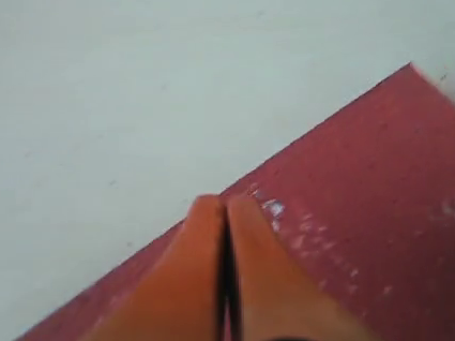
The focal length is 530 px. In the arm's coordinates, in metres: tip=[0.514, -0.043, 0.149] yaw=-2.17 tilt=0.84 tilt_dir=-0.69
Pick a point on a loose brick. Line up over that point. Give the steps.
Loose brick: at (382, 205)
Going straight down, the gripper lands at: (190, 312)
Error right in the picture ≈ 0.086 m
Error up in the picture ≈ 0.041 m
Picture right, in the arm's axes = (cos(yaw), sin(yaw)) = (cos(-2.17), sin(-2.17)) = (-0.564, -0.826)
Picture up, in the arm's axes = (-sin(yaw), cos(yaw)) = (0.826, -0.564)
Move = error right × picture right + error up × picture up = 0.086 × (-0.564, -0.826) + 0.041 × (0.826, -0.564) = (-0.015, -0.094) m
Goal = tip + move = (0.514, -0.043) + (-0.015, -0.094) = (0.499, -0.137) m
Length of the move = √((-0.015)² + (-0.094)²) = 0.095 m
Already lined up (within 0.02 m)? 0.095 ≥ 0.02, so no
